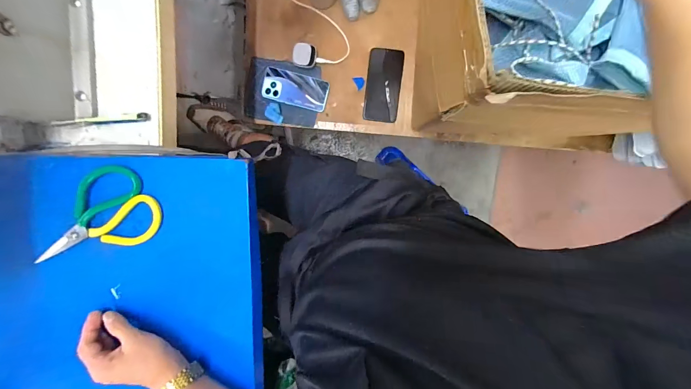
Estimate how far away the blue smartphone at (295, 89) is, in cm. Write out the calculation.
Edge pixels: (262, 80), (327, 97)
Real size parallel to the image plane ~ 17.2 cm
Size in pixels = sqrt((327 - 262)**2 + (97 - 80)**2) = 67 px
Focal length ~ 310 px
Depth = focal length * real size / size in pixels = 310 * 17.2 / 67 = 79.6 cm
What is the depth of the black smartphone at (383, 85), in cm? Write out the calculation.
Edge pixels: (387, 48), (378, 121)
Real size parallel to the image plane ~ 19.0 cm
Size in pixels = sqrt((387 - 378)**2 + (121 - 48)**2) = 74 px
Depth = focal length * real size / size in pixels = 310 * 19.0 / 74 = 79.6 cm
